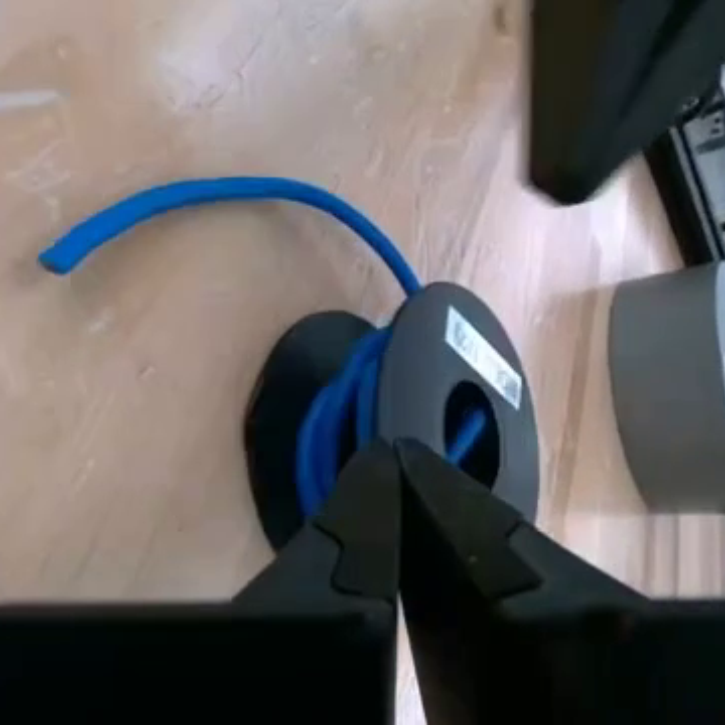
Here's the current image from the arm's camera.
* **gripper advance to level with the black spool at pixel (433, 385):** 3 cm
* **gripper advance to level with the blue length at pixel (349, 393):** 3 cm
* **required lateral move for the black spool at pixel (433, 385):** Right
